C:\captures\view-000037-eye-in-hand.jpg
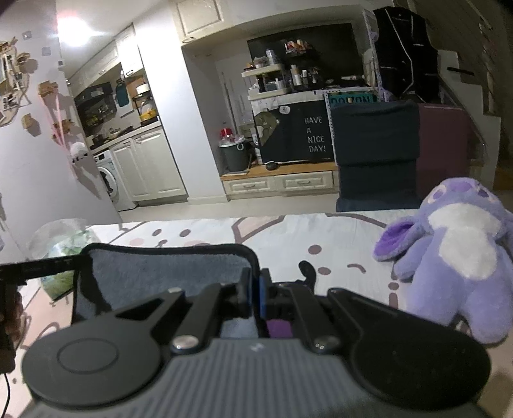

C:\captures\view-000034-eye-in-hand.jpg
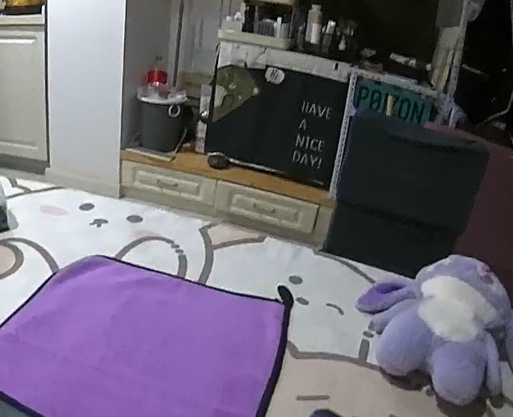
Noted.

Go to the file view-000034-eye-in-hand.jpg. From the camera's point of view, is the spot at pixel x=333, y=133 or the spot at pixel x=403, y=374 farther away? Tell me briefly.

That would be the spot at pixel x=333, y=133.

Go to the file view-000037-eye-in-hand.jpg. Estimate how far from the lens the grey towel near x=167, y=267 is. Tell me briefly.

Estimated at 0.6 feet.

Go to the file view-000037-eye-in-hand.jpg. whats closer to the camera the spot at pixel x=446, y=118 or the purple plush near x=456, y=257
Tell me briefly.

Pretty sure it's the purple plush near x=456, y=257.

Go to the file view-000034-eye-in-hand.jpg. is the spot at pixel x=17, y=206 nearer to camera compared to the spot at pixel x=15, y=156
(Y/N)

Y.

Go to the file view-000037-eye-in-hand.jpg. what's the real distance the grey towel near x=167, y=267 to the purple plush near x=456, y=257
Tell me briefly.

Around 0.9 feet, point to point.

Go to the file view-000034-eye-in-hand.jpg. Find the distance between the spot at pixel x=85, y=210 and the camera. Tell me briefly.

2.5 feet from the camera.

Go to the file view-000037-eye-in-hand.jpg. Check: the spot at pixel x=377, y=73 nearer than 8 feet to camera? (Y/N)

Y.

